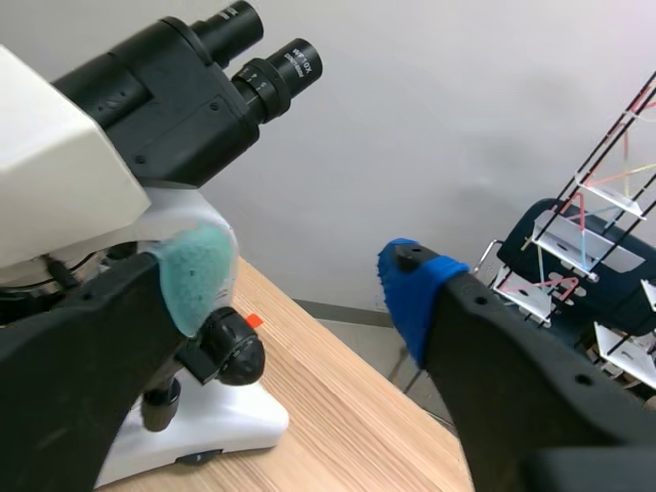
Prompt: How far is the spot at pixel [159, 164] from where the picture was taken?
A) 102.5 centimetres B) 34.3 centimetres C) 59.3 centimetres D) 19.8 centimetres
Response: D

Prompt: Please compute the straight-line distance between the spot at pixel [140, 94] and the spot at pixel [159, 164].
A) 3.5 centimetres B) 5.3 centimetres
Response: A

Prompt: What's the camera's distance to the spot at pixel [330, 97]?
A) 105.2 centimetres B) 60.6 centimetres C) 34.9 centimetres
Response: A

